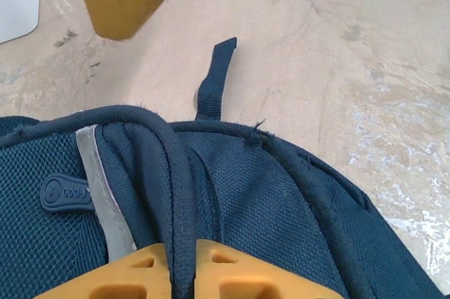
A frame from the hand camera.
Input: What side-to-side motion aligns the claw with the dark blue strap at 212,86, in cm? Number only. Count right as positive.
Output: 2.8
Input: How far is the dark blue strap at 212,86 from where the picture was taken, in cm? Number only.
Output: 33.1
